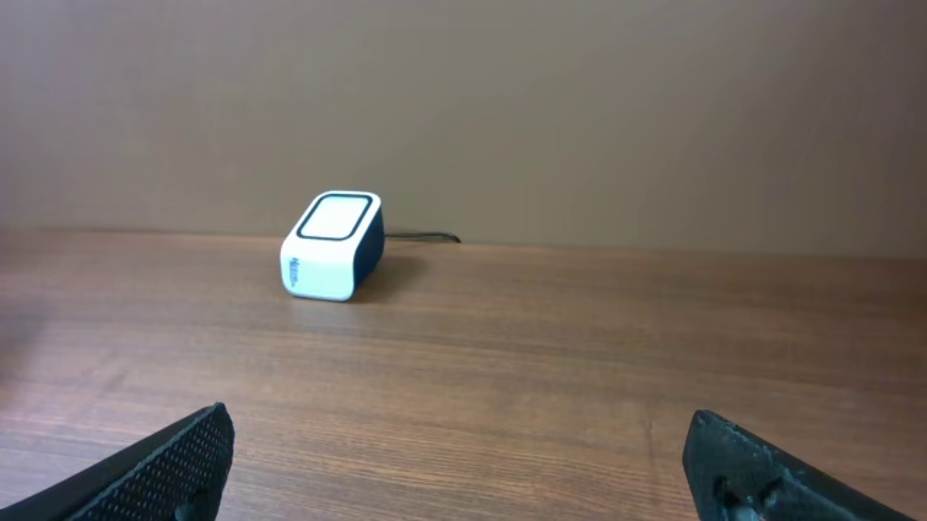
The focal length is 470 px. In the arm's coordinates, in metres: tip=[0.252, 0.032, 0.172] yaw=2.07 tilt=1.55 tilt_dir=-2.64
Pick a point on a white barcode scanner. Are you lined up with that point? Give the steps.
White barcode scanner: at (336, 239)
Where the gripper would land, going straight down: below the image
Gap right in the image ≈ -0.139 m
Gap up in the image ≈ 0.395 m
Image right, in the arm's axes = (cos(yaw), sin(yaw)) = (cos(2.07), sin(2.07)) = (-0.479, 0.878)
Image up, in the arm's axes = (-sin(yaw), cos(yaw)) = (-0.878, -0.479)
Move = gap right * image right + gap up * image up = -0.139 * (-0.479, 0.878) + 0.395 * (-0.878, -0.479) = (-0.280, -0.311) m
New position = tip + move = (0.252, 0.032) + (-0.280, -0.311) = (-0.028, -0.279) m
Length of the move = sqrt((-0.280)^2 + (-0.311)^2) = 0.418 m
Lined up (within 0.02 m)? 0.418 >= 0.02, so no
